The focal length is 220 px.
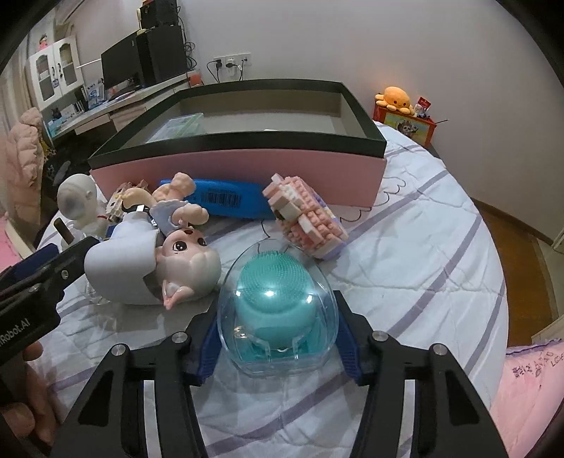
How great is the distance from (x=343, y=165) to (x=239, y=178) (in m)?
0.076

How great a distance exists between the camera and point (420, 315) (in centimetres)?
10.6

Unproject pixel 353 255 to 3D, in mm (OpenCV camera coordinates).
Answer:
(49, 9, 136)

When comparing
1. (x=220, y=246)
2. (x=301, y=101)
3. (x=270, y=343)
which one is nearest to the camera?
(x=270, y=343)

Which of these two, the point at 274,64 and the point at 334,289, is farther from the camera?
the point at 274,64

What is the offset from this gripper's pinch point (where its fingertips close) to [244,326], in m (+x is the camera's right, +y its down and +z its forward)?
(-0.017, 0.002, -0.036)

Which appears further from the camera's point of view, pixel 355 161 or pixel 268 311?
pixel 355 161

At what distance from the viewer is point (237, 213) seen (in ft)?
0.495

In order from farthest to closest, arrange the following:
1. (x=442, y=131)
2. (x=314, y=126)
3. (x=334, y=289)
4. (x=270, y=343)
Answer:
(x=442, y=131)
(x=314, y=126)
(x=334, y=289)
(x=270, y=343)

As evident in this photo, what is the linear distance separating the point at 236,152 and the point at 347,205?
93 millimetres

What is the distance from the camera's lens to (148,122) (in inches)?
9.19

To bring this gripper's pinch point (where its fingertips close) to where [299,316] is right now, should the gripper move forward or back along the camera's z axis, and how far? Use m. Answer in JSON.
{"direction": "back", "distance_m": 0.037}

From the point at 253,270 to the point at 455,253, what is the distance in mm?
155

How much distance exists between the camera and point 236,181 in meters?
0.159

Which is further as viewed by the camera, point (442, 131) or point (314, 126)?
point (442, 131)

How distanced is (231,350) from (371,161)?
14.3 cm

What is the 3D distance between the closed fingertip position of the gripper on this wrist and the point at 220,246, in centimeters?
5.6

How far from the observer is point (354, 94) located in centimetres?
96.8

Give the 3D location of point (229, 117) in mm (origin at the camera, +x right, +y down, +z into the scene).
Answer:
(-75, -194, 294)

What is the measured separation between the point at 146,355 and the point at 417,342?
5.34 inches

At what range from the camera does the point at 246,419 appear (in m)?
0.079

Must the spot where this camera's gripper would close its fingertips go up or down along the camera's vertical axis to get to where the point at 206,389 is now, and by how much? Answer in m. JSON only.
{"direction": "down", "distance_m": 0.039}

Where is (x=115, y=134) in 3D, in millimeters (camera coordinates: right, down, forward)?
(-194, -128, 182)

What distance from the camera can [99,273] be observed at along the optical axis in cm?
8.9

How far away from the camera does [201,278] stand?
10.8cm

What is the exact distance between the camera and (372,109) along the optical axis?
100.5 cm

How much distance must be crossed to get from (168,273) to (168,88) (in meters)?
1.266
